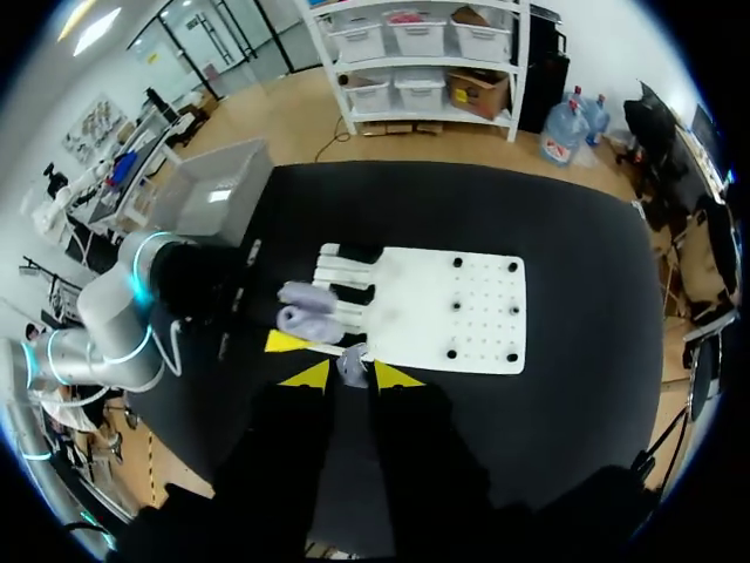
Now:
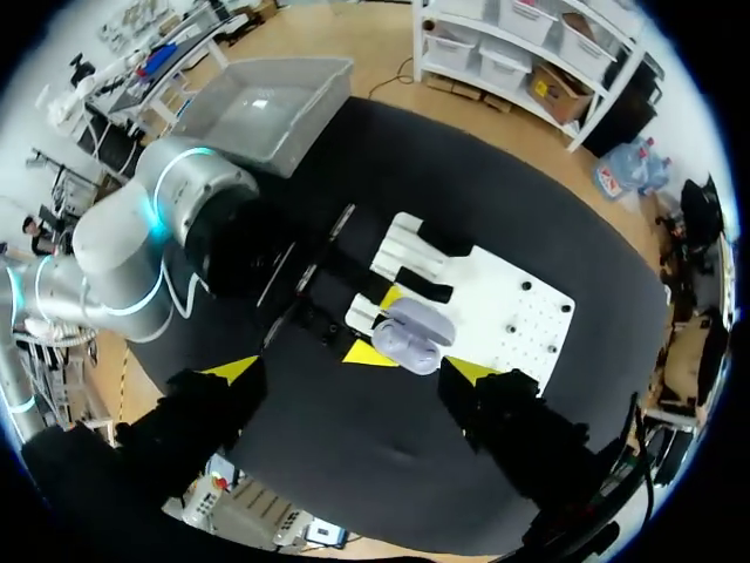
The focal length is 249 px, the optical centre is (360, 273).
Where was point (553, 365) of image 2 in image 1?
[524, 325]
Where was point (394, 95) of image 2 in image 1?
[337, 154]
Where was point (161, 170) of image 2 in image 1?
[136, 250]
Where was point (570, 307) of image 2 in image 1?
[517, 265]
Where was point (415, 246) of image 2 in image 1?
[343, 266]
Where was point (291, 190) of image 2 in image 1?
[242, 255]
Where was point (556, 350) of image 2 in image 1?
[519, 310]
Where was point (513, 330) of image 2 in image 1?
[459, 306]
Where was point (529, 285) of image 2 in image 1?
[460, 261]
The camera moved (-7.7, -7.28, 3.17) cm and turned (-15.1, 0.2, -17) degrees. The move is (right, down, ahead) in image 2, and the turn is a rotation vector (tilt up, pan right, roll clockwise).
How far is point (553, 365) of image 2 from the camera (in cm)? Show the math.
Same point in image 1: (524, 325)
Lens distortion: too large to triangulate
Depth by eye: about 24.8 cm
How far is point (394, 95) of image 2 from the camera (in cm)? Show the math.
Same point in image 1: (337, 154)
Lens distortion: too large to triangulate
Depth by eye: about 126.4 cm
